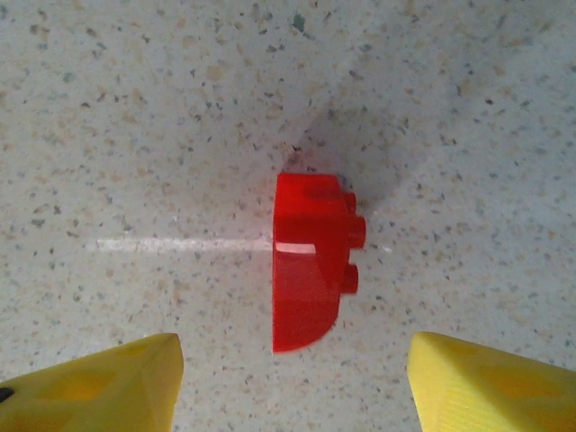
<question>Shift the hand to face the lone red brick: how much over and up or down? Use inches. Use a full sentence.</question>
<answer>Relative to where the gripper currently aims, the lone red brick lies 0.1in right and 0.7in up.</answer>
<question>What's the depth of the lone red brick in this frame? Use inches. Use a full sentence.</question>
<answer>The camera is separated from the lone red brick by 3.7in.</answer>
